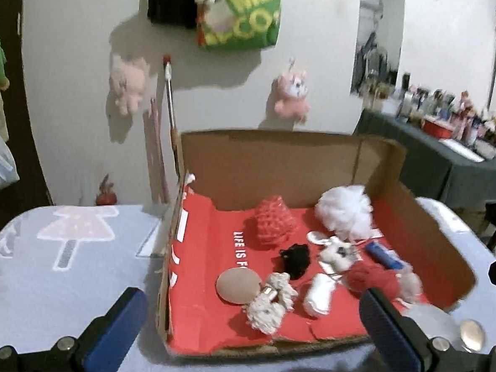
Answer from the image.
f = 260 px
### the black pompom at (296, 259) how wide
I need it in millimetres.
roughly 34 millimetres

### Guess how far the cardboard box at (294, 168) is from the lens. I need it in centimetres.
Close to 39.6 centimetres.

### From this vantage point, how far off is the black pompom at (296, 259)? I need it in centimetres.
29.8 centimetres or so.

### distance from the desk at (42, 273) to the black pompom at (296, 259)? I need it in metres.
That's roughly 0.359 metres.

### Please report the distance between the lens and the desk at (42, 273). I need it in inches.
It's roughly 10.8 inches from the lens.

